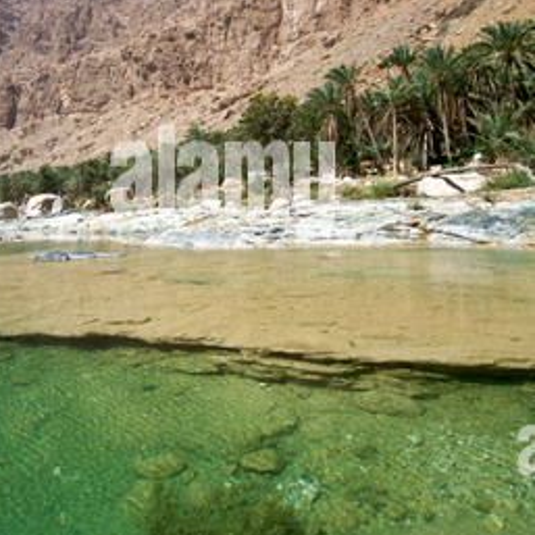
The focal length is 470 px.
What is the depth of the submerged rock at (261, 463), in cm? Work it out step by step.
Edge pixels: (238, 461), (284, 461)
Actual size ≈ 23.3 cm
Size in pixels = 284 - 238 = 46 px
Distance = focal length × actual size / size in pixels = 470 × 23.3 / 46 = 238.1 cm
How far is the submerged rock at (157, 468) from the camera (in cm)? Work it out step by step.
Edge pixels: (135, 472), (185, 461)
Actual size ≈ 26.0 cm
Size in pixels = √((185 - 135)² + (472 - 461)²) = 51 px
Distance = focal length × actual size / size in pixels = 470 × 26.0 / 51 = 239.6 cm
